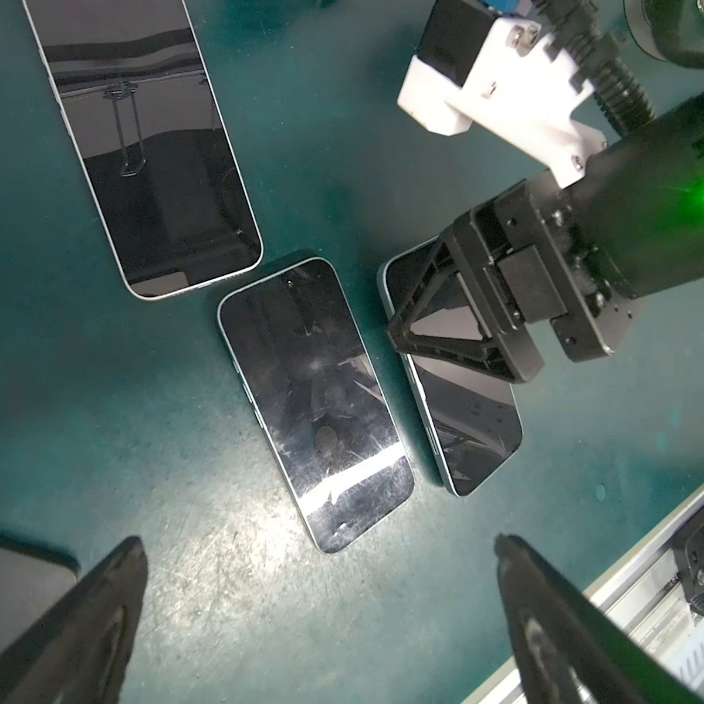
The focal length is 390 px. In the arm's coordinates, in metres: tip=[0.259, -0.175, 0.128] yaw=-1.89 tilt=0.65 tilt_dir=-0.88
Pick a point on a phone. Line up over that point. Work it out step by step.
Phone: at (301, 360)
Spot straight below the gripper: (229, 460)
Offset right in the picture ≈ 0.037 m
Offset up in the picture ≈ 0.049 m
Picture right, in the arm's axes = (cos(yaw), sin(yaw)) = (cos(-1.89), sin(-1.89)) = (-0.314, -0.949)
Picture up, in the arm's axes = (-sin(yaw), cos(yaw)) = (0.949, -0.314)
Move = offset right · picture right + offset up · picture up = 0.037 · (-0.314, -0.949) + 0.049 · (0.949, -0.314) = (0.035, -0.050) m
New position = tip + move = (0.259, -0.175) + (0.035, -0.050) = (0.294, -0.225) m
Length of the move = √(0.035² + (-0.050)²) = 0.061 m
Lined up already (within 0.02 m)? 0.061 ≥ 0.02, so no
